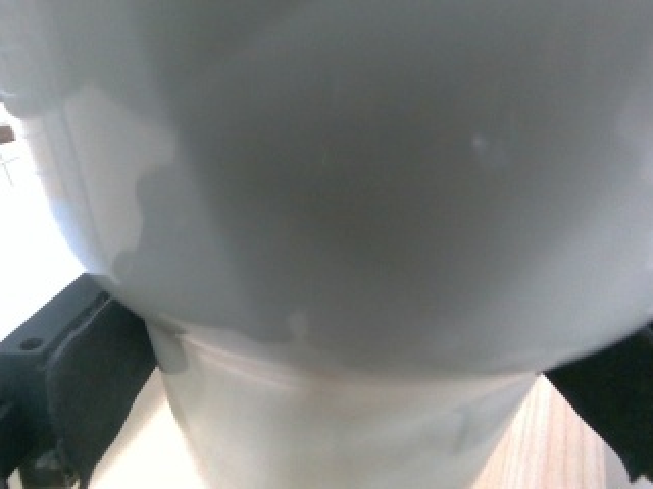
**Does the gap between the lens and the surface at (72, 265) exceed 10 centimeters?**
yes

